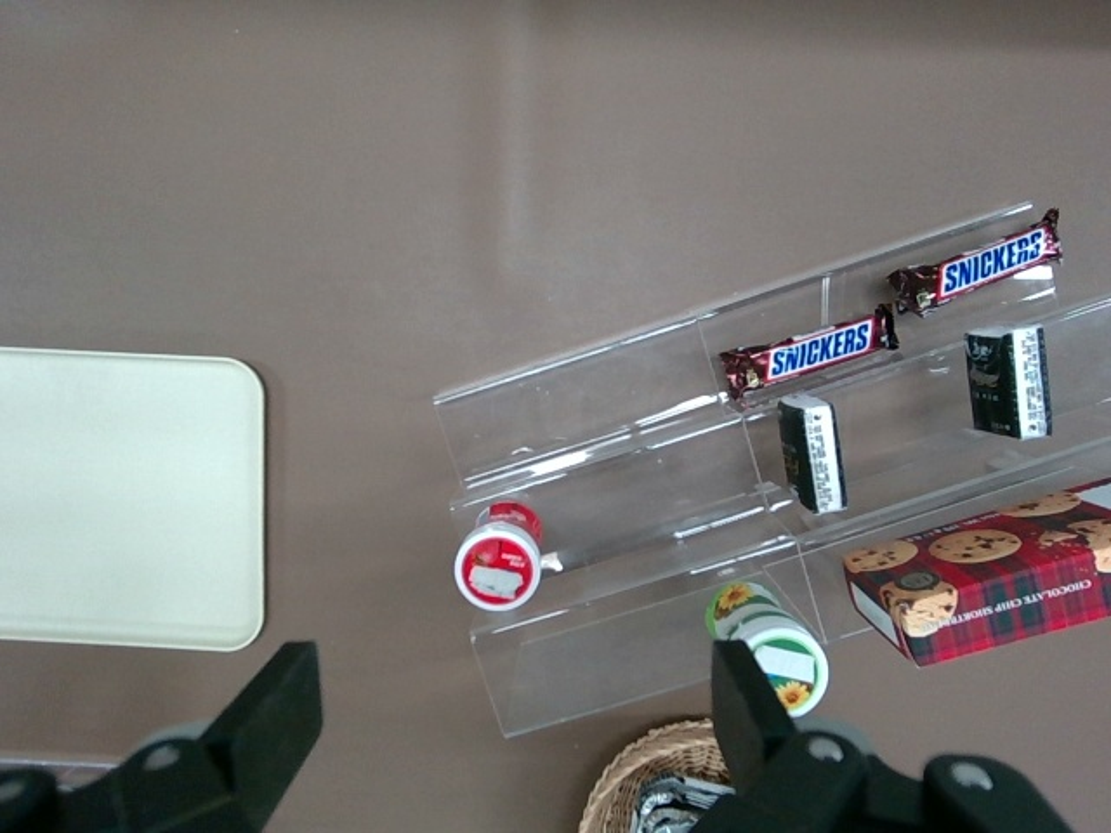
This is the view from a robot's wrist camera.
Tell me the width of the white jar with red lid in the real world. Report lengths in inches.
around 2.0 in
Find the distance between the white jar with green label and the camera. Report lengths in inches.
around 13.5 in
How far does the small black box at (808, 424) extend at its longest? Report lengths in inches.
around 3.1 in
